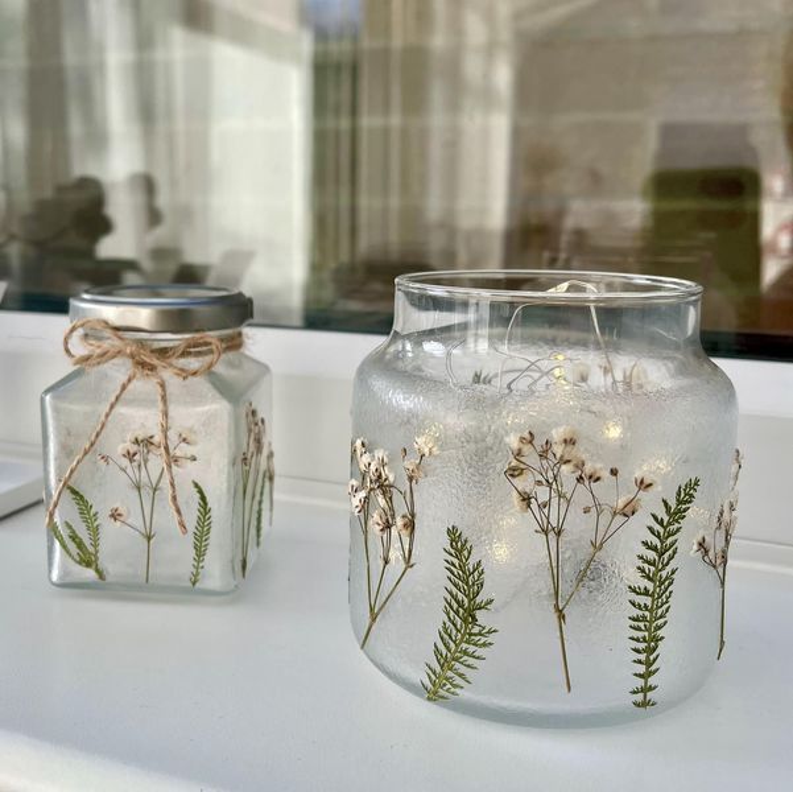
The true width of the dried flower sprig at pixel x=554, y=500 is 4.1 centimetres.
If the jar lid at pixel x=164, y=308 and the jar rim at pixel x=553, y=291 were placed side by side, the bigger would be the jar rim.
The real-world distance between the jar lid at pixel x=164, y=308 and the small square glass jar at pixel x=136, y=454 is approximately 5.8 centimetres.
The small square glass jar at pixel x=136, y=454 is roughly 8.5 centimetres across.
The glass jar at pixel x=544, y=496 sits 39.9 centimetres from the camera.
